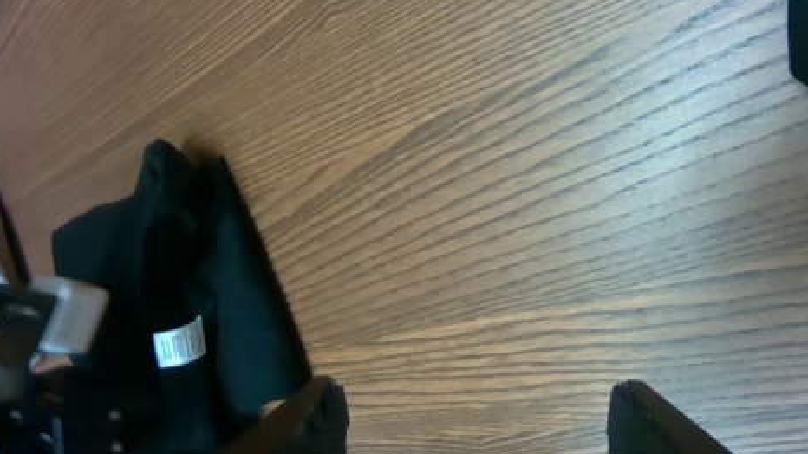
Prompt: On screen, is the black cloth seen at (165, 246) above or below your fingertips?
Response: In the image, the black cloth seen at (165, 246) is above the fingertips.

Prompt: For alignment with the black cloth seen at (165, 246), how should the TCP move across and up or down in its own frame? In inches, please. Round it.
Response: The gripper should go 9 inches left and 5 inches down.

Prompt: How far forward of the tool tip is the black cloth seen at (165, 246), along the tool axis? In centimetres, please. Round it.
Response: 27 centimetres forward.

